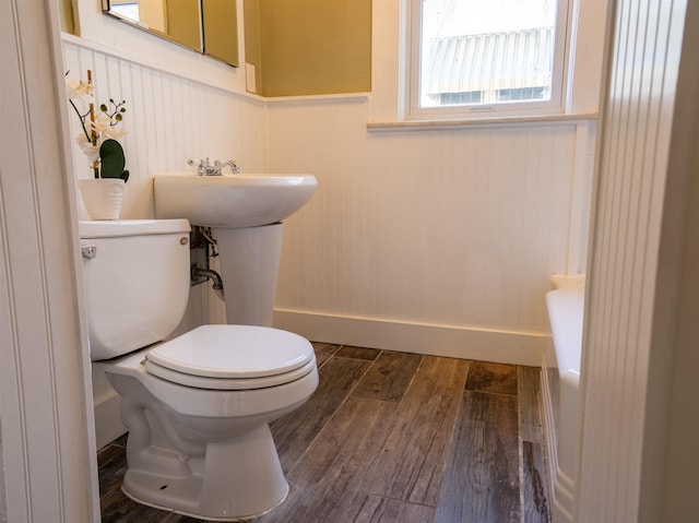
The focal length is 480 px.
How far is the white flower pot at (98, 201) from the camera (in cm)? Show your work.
Endpoints: (78, 184), (125, 184)
Real size: about 13.0 cm
Apparent size = 125 - 78 = 47 px
Depth = focal length * real size / apparent size = 480 * 13.0 / 47 = 132.8 cm
